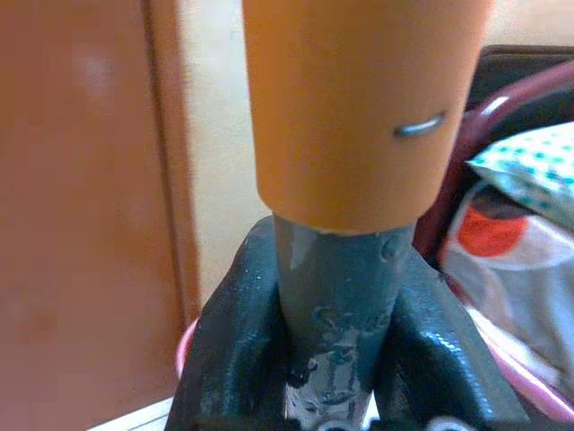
Between point (520, 322) and point (355, 348), which is at greater depth?
Answer: point (520, 322)
How far back from the lens is point (361, 378)? In inches, please. Roughly is fine.
Answer: 3
I want the one farther from the camera, point (144, 32) or point (227, 66).
Answer: point (227, 66)
Is point (190, 294) in excess of 60 in from the lens?
Answer: no
Calculate the distance from point (218, 304) to point (520, 322). In inches, please. Roughly is fine.
Answer: 29
Check whether the distance from the camera to point (218, 304) exceeds 6 in.
Answer: no
